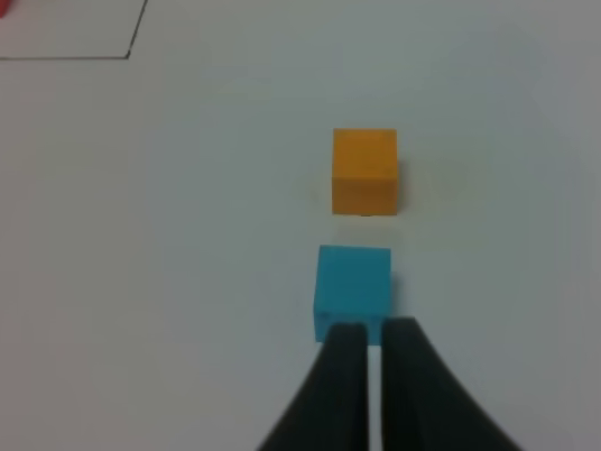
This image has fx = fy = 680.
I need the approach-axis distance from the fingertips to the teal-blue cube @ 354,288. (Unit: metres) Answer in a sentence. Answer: The forward offset of the teal-blue cube @ 354,288 from the gripper's fingertips along the gripper's pointing direction is 0.219 m.
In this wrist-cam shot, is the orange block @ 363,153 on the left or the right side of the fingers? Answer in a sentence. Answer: To bring the tool in line with the orange block @ 363,153, nudge it right.
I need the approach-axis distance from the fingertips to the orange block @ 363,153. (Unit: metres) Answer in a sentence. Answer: To be level with the orange block @ 363,153, the gripper must still advance 0.300 m.
